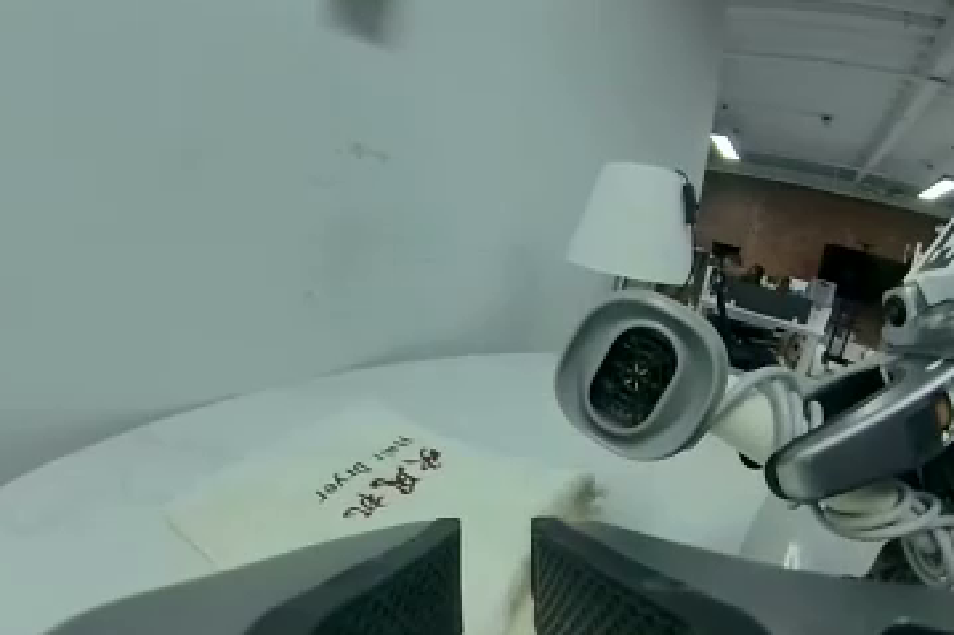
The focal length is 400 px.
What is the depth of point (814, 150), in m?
3.941
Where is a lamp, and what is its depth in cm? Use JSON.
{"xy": [633, 232], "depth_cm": 55.7}
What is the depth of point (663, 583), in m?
0.068
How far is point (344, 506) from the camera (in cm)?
26.6
